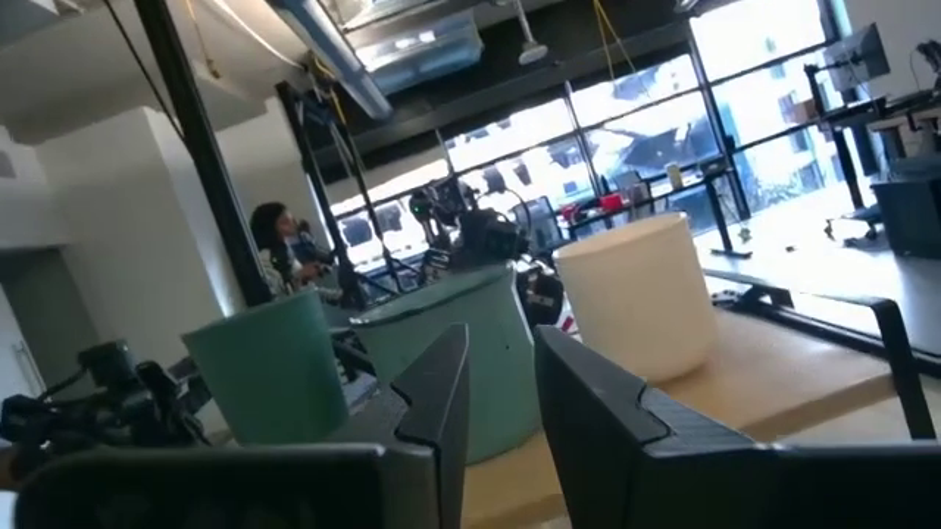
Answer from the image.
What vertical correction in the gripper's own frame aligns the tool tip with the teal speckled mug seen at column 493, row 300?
Down 54 millimetres.
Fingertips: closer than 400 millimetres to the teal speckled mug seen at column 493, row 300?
Yes.
